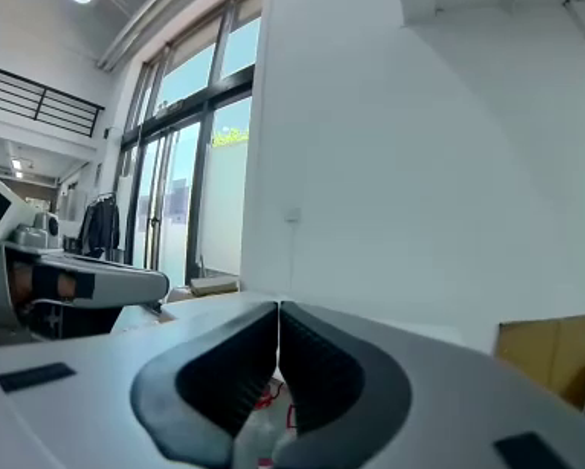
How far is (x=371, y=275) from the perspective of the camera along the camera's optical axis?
3.643 feet

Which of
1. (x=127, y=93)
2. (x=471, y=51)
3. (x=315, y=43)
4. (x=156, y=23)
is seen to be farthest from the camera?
(x=127, y=93)

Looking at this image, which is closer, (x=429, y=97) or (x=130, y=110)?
(x=429, y=97)

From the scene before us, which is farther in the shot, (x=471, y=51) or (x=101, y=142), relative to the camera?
(x=101, y=142)

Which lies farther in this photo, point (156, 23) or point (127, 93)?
point (127, 93)

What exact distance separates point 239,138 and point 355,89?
127.0 centimetres

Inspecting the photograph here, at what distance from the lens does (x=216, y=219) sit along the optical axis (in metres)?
2.137

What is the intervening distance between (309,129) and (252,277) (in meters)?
0.990

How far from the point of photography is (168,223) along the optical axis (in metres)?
2.515

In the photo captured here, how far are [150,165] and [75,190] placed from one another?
2.588 metres

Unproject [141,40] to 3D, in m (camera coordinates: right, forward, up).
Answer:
(-3.046, 3.049, 3.722)

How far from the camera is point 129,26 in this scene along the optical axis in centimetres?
263.7

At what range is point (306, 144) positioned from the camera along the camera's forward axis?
1.291 meters

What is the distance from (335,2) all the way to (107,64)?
18.632 feet

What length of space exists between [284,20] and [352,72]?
905 millimetres

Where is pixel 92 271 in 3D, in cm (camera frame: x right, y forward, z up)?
(-14.4, 13.8, -3.2)

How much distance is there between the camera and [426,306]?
0.979 metres

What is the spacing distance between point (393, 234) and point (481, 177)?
484 millimetres

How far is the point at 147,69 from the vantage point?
3497 millimetres

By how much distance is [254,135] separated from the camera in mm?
1486

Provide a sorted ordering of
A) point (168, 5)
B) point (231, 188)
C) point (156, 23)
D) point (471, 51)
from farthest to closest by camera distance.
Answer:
point (156, 23)
point (168, 5)
point (231, 188)
point (471, 51)

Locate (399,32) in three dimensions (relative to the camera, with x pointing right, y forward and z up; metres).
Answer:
(0.648, 0.966, 1.147)

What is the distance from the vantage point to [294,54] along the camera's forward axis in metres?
1.334
